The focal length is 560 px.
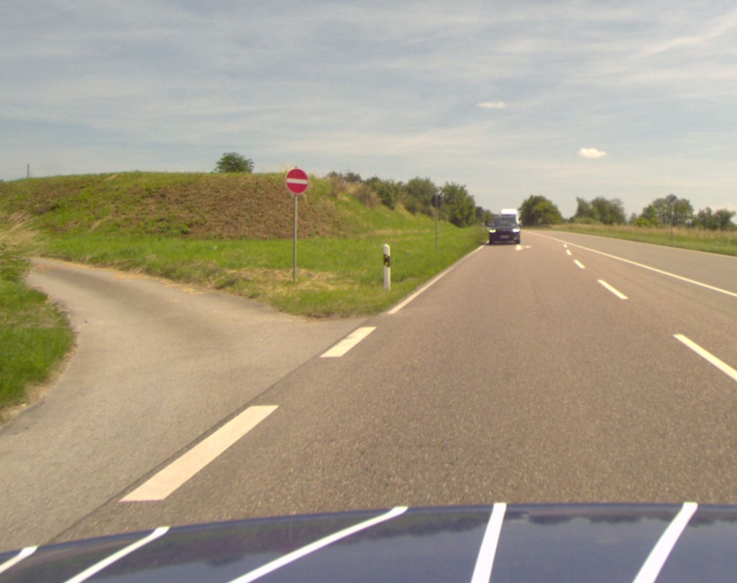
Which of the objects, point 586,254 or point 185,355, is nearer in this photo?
point 185,355

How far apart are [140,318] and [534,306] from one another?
701cm

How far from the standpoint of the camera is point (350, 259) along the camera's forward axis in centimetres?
1903

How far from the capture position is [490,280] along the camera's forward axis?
14.4m

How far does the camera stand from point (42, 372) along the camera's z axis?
23.9 feet

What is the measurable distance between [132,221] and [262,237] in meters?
5.58

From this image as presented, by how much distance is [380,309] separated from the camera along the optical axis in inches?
421

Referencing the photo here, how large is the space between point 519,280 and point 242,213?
16.6 meters

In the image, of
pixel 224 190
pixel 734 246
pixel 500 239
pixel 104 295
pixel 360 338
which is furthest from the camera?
pixel 500 239

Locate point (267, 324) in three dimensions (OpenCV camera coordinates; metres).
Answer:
(-1.56, 0.52, 10.32)

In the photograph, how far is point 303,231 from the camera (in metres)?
26.9

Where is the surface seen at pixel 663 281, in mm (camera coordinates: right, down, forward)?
(7115, -165, 12441)

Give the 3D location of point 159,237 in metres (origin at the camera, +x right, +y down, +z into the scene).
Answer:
(-7.85, -2.29, 24.85)

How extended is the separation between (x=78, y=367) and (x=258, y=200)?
68.9ft

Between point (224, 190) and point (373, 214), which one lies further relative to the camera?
point (373, 214)

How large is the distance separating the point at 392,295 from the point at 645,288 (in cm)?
551

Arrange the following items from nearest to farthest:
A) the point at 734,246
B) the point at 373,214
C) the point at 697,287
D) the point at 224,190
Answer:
1. the point at 697,287
2. the point at 734,246
3. the point at 224,190
4. the point at 373,214

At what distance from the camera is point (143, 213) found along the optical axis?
2803 cm

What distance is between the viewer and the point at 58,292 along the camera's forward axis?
48.1ft

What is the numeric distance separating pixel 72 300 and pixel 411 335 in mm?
8433

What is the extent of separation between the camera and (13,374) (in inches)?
267

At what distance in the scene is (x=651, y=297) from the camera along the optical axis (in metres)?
10.0

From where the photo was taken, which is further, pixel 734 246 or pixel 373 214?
pixel 373 214
